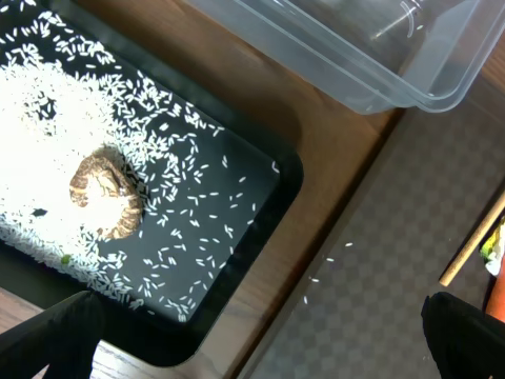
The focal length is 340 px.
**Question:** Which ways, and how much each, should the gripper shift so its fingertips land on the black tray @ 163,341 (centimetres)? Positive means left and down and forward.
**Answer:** [8.1, 15.7, 12.1]

